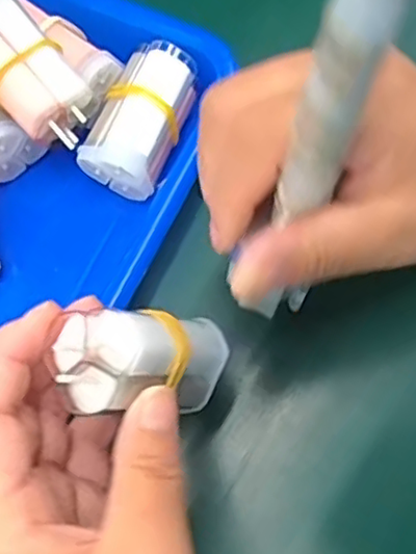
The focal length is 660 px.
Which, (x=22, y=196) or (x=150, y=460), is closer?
(x=150, y=460)

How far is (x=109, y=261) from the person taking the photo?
1.118ft

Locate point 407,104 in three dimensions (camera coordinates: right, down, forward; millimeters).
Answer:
(62, -52, 203)

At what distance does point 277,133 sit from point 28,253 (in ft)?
0.640

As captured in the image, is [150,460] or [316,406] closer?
[150,460]

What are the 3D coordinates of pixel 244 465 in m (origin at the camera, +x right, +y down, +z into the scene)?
(0.020, 0.103, 0.348)

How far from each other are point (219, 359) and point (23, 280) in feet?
0.471

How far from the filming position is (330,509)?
0.336m

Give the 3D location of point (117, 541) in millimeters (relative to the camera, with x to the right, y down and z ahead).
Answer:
(-26, 77, 186)

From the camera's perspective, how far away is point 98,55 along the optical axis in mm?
327

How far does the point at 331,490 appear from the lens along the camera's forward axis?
33.9 centimetres

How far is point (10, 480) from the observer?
0.190 metres

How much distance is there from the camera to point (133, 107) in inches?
12.36

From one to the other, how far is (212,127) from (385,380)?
0.184 metres

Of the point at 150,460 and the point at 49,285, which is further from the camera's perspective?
the point at 49,285

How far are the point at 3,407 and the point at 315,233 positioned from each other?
10.9cm

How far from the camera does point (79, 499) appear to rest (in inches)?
9.11

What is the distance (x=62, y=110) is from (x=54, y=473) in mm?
160

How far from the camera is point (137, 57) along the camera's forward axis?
0.328m

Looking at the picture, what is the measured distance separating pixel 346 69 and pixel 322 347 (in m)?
0.209

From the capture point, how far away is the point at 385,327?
1.116 ft
